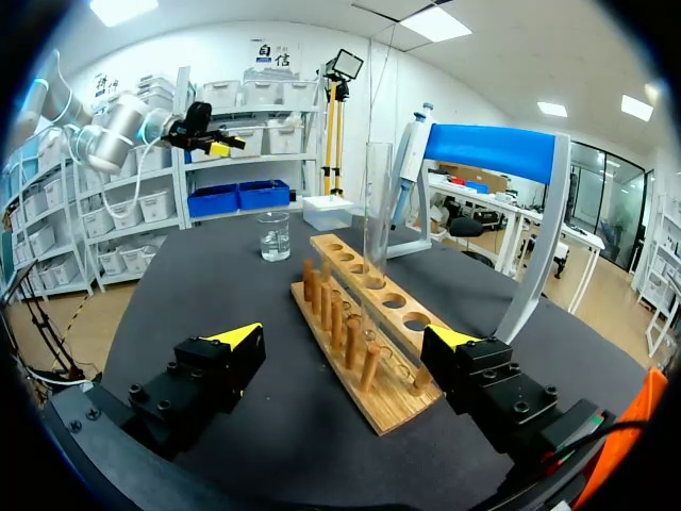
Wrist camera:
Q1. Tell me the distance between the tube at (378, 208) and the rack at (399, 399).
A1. 16.5 cm

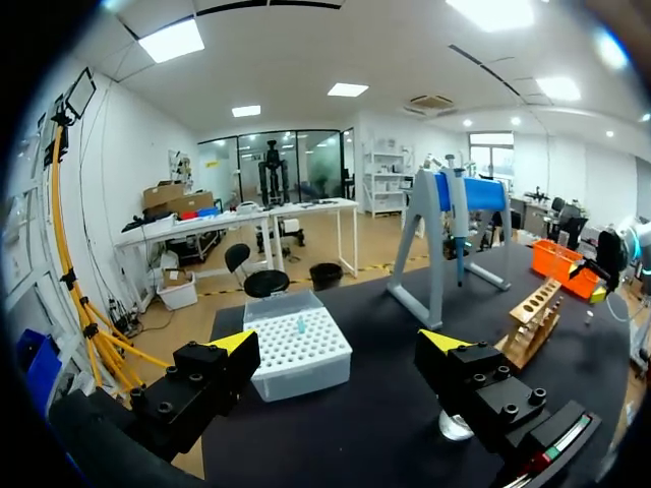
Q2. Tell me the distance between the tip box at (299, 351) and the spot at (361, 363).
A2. 10.8 cm

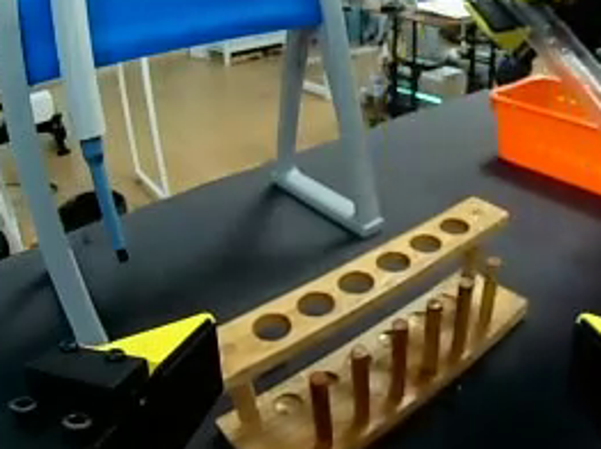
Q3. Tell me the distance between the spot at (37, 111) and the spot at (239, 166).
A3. 149.9 cm

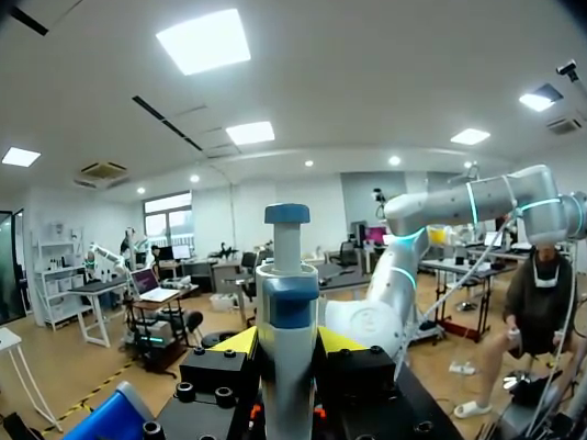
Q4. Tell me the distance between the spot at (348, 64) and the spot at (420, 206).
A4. 188.4 cm

